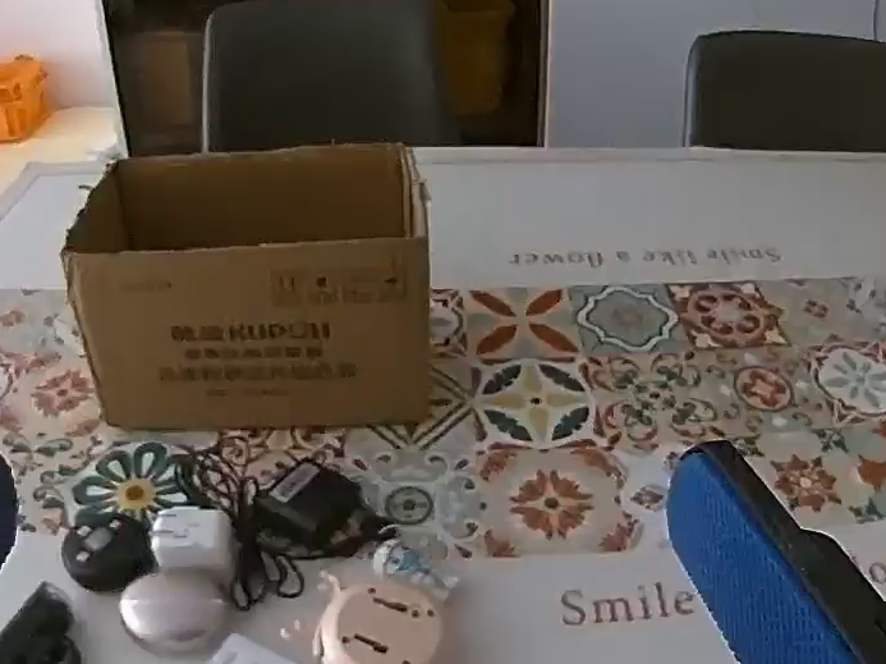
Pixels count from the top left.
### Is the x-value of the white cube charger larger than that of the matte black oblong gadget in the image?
yes

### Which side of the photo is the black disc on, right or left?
left

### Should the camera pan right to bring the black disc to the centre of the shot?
no

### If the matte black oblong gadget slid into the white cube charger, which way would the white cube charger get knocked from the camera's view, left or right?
right

